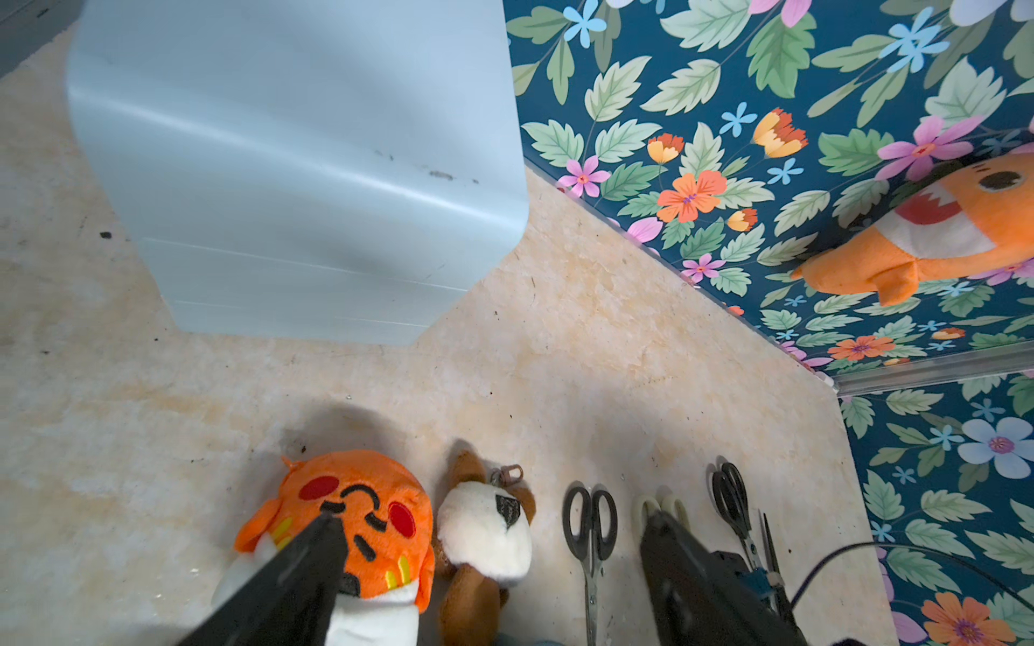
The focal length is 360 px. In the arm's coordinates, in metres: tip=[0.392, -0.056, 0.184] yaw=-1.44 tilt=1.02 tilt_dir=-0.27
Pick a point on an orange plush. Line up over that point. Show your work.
Orange plush: at (357, 485)
Going straight down, the gripper lands at: (382, 519)
Offset right in the picture: about -0.013 m
Offset up in the picture: about 0.015 m
Picture right, in the arm's axes = (cos(yaw), sin(yaw)) = (cos(-1.44), sin(-1.44)) = (0.130, -0.991)
Picture up, in the arm's axes = (-sin(yaw), cos(yaw)) = (0.991, 0.130)
Move = offset right * picture right + offset up * picture up = -0.013 * (0.130, -0.991) + 0.015 * (0.991, 0.130) = (0.013, 0.015) m
Goal = tip + move = (0.392, -0.056) + (0.013, 0.015) = (0.405, -0.041) m
Length of the move = sqrt(0.013^2 + 0.015^2) = 0.01985 m
Lined up to begin with (within 0.02 m)? 0.01985 < 0.02, so yes
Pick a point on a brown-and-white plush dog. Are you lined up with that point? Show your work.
Brown-and-white plush dog: at (482, 536)
Going straight down, the gripper lands at: (382, 519)
Offset right in the picture: about 0.069 m
Offset up in the picture: about -0.011 m
Picture right, in the arm's axes = (cos(yaw), sin(yaw)) = (cos(-1.44), sin(-1.44)) = (0.130, -0.991)
Picture up, in the arm's axes = (-sin(yaw), cos(yaw)) = (0.991, 0.130)
Move = offset right * picture right + offset up * picture up = 0.069 * (0.130, -0.991) + (-0.011) * (0.991, 0.130) = (-0.002, -0.070) m
Goal = tip + move = (0.392, -0.056) + (-0.002, -0.070) = (0.390, -0.126) m
Length of the move = sqrt((-0.002)^2 + (-0.070)^2) = 0.070 m
Lined up (within 0.02 m)? 0.070 >= 0.02, so no
